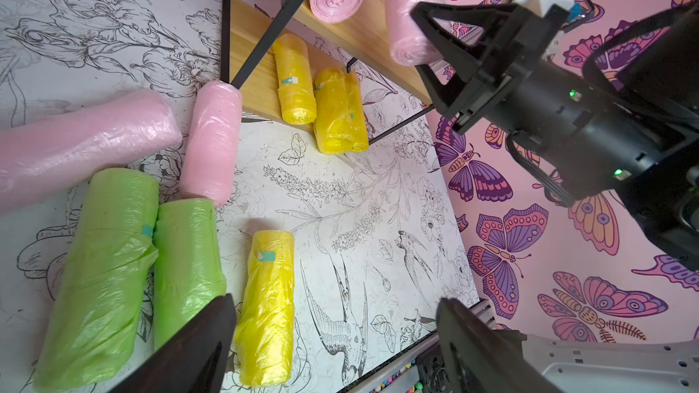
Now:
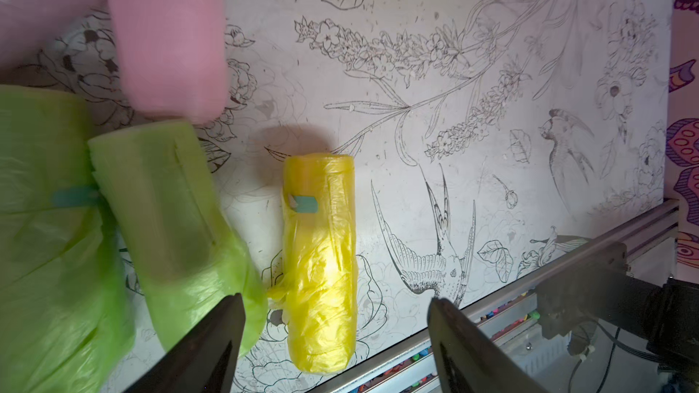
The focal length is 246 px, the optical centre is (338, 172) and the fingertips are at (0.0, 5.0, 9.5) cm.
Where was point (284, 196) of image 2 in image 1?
[254, 253]
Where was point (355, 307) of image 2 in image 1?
[292, 338]
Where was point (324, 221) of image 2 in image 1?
[278, 267]
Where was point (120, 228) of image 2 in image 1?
[164, 254]
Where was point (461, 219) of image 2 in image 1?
[357, 295]
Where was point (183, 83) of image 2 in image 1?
[215, 183]
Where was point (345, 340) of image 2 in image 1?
[286, 357]
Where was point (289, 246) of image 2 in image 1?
[252, 288]
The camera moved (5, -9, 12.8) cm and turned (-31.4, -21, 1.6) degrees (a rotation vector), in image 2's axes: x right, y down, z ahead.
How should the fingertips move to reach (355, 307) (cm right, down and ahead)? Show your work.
Same point in image 1: (292, 338)
Lens distortion: small
Without the rotation = (292, 338) rotated by (31.4, 21, -1.6) degrees = (388, 182)
Disparity in y = 182 - 307 = -125 px
Pixels from centre = 182 - 172 = 10 px
Depth = (focal length · move down - pixels from centre · move ahead) / disparity = (246 · (-9) - 10 · 12.8) / (-125) = (-2214 - 128) / (-125) = -2342 / (-125) = 18.7 cm
Right of the camera ≈ 1.3 cm
Down from the camera ≈ 9.7 cm
Offset = (right, down, depth) - fingertips = (1.3, 9.7, 18.7) - (0.0, 5.0, 9.5) = (1.3, 4.7, 9.2) cm
Between the fingers? no
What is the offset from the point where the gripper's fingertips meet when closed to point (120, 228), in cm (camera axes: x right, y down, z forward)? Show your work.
Same point in image 1: (164, 254)
Lens distortion: small
Without the rotation = (164, 254) rotated by (31.4, 21, -1.6) degrees = (279, 115)
Disparity in x = 279 - 120 = 159 px
Pixels from centre = 279 - 338 = -59 px
Depth = (focal length · move right - pixels from centre · move ahead) / disparity = (246 · 5 - (-59) · 12.8) / 159 = (1230 - (-755.2)) / 159 = 1985.2 / 159 = 12.5 cm
Right of the camera = (x - centre x) · depth / focal length = (120 - 338) · 12.5 / 246 = -11.1 cm
Down from the camera = (y - centre y) · depth / focal length = (228 - 172) · 12.5 / 246 = 2.8 cm
Offset = (right, down, depth) - fingertips = (-11.1, 2.8, 12.5) - (0.0, 5.0, 9.5) = (-11.1, -2.2, 3.0) cm
Between the fingers? no
